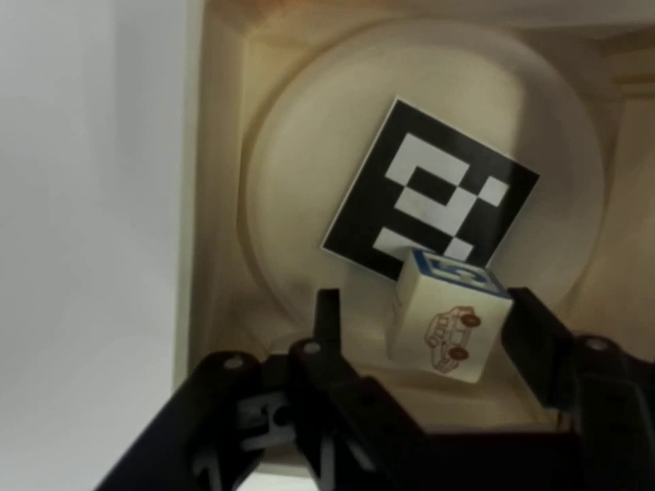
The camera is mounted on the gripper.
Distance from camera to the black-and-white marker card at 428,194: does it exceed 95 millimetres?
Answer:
Yes.
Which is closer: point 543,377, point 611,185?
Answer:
Point 543,377.
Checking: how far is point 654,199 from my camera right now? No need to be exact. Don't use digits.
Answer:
One hundred forty-six millimetres.
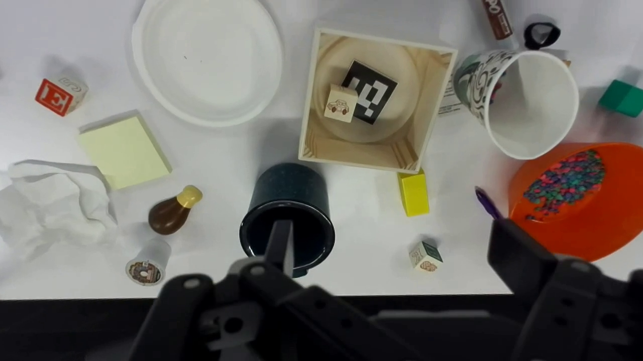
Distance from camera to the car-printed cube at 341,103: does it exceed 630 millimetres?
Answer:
No.
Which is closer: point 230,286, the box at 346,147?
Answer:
Point 230,286.
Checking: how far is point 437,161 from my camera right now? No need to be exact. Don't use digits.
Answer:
Four hundred sixty-five millimetres.
